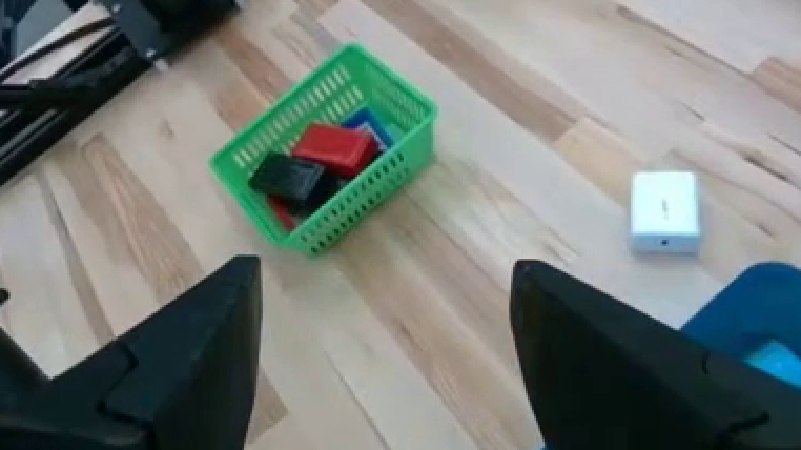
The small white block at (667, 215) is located 36.3 cm from the end effector's fingertips.
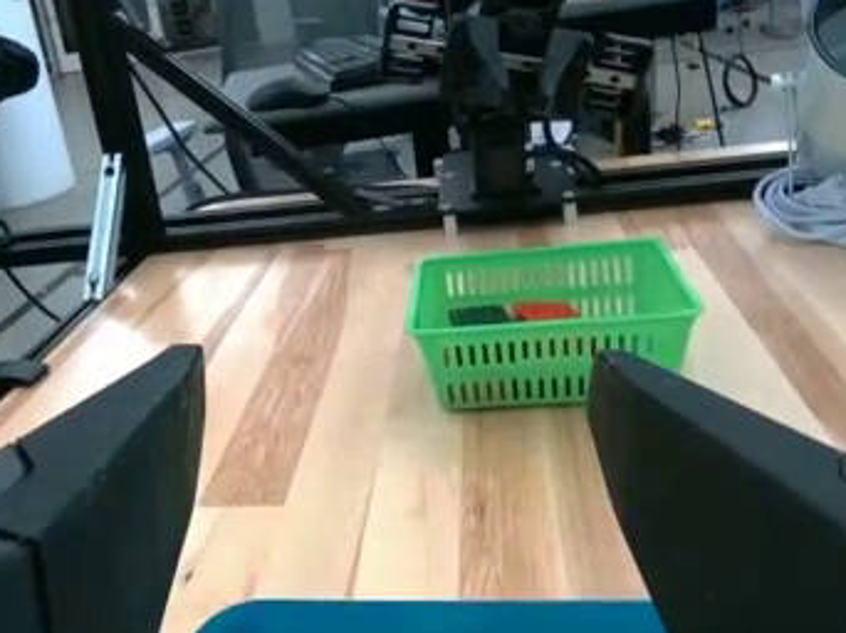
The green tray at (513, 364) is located 34.1 cm from the end effector's fingertips.
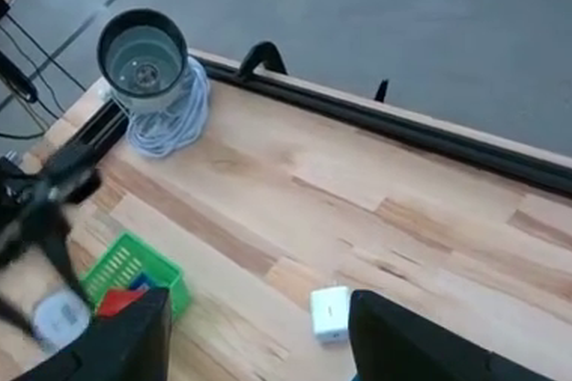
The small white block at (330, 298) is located 37.6 cm from the end effector's fingertips.
